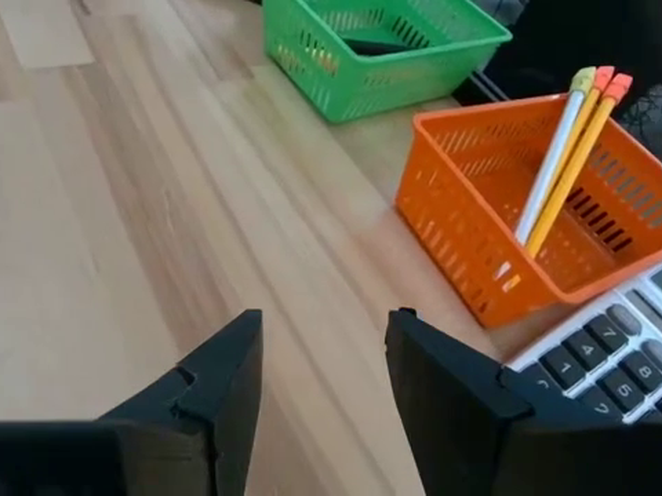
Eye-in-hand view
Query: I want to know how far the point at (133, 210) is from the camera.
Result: The depth is 8.3 inches.
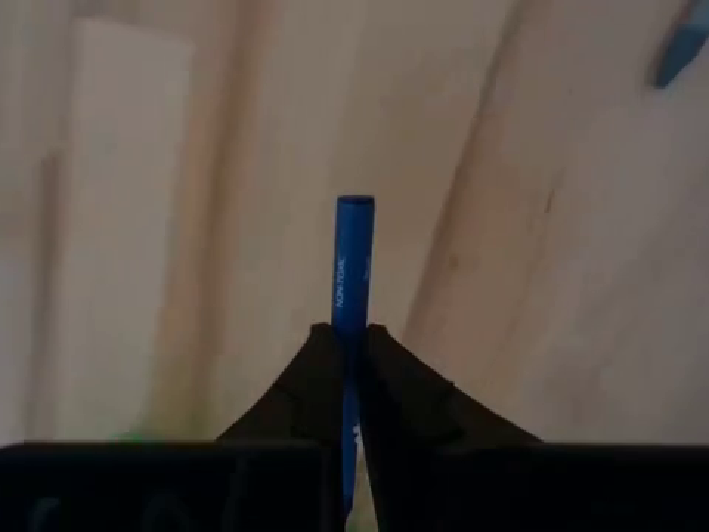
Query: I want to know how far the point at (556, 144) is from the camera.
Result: The depth is 6.0 inches.
